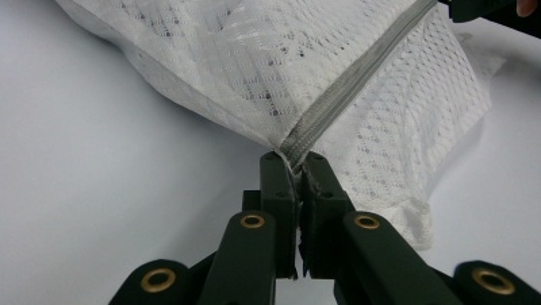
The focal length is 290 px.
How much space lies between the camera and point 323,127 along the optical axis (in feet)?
0.444

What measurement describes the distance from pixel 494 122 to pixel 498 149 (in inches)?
1.25

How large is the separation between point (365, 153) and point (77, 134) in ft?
0.522

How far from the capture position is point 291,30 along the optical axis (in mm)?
163

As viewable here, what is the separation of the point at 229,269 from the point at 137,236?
9.0cm

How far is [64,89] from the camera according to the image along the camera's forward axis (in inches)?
6.98

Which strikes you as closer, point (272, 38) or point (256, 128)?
point (256, 128)

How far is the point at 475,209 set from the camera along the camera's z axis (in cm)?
17.1

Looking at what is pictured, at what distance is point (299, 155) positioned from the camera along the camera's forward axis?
115 millimetres

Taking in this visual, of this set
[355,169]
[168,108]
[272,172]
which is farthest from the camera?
[168,108]

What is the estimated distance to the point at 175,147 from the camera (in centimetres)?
16.3

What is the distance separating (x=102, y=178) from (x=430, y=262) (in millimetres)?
164

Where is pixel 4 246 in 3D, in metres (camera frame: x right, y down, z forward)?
(-0.110, 0.039, 0.118)

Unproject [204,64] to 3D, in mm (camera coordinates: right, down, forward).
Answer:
(-34, -46, 151)

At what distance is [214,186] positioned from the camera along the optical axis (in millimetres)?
151

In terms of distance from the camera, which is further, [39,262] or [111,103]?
[111,103]

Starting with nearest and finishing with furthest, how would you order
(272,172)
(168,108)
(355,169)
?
(272,172) → (355,169) → (168,108)

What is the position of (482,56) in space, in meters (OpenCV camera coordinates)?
(0.212, -0.097, 0.297)

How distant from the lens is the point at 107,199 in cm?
13.8

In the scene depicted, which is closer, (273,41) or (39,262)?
(39,262)

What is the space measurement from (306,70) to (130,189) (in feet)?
0.346

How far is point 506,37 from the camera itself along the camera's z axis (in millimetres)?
337

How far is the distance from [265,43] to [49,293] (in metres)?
0.144
